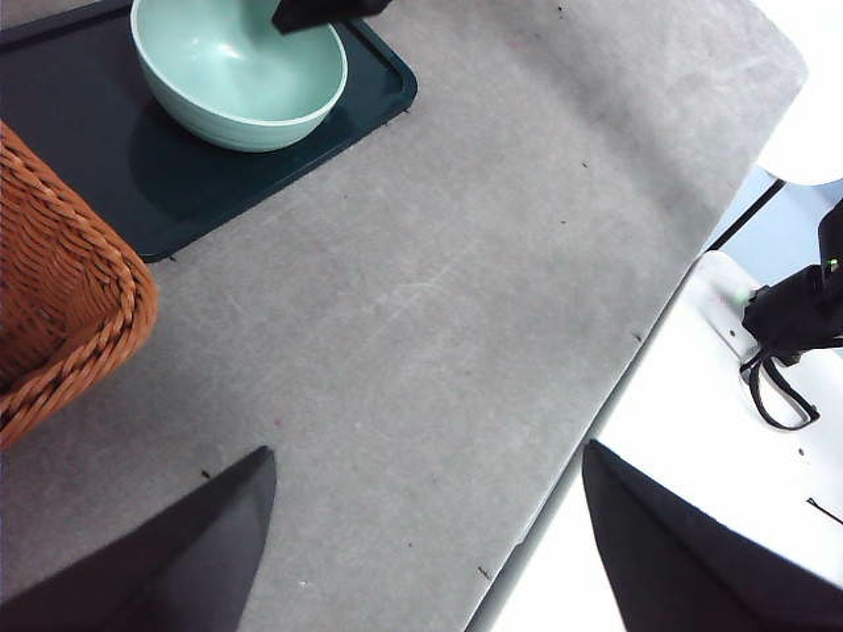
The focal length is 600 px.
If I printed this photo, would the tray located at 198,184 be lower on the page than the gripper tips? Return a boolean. False.
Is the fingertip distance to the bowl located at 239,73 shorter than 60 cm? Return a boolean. True
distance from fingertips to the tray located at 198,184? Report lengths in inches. About 11.6 in from the tray located at 198,184.
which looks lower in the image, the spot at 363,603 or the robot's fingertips In the image, the spot at 363,603 appears lower than the robot's fingertips.
